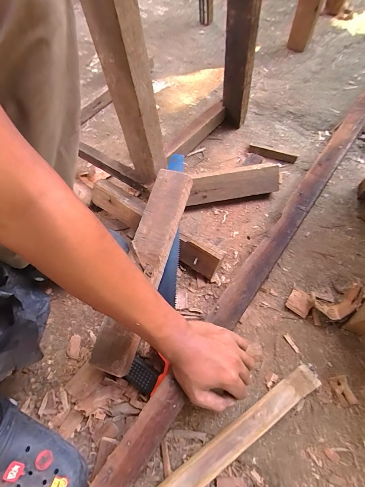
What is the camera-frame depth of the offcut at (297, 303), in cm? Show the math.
Edges: (289, 295), (311, 309)
Real size across the view ≈ 4.6 cm
Apparent size = sqrt((311 - 289)^2 + (309 - 295)^2) = 26 px
Focal length ≈ 260 px
Distance = focal length * real size / apparent size = 260 * 4.6 / 26 = 46.0 cm
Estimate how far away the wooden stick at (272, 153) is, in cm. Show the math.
Edges: (248, 147), (296, 160)
Real size across the view ≈ 12.1 cm
Apparent size = sqrt((296 - 248)^2 + (160 - 147)^2) = 50 px
Distance = focal length * real size / apparent size = 260 * 12.1 / 50 = 62.9 cm
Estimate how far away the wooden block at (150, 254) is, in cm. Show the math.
Edges: (175, 172), (107, 372)
Real size across the view ≈ 36.3 cm
Apparent size = sqrt((175 - 107)^2 + (372 - 172)^2) = 211 px
Distance = focal length * real size / apparent size = 260 * 36.3 / 211 = 44.7 cm
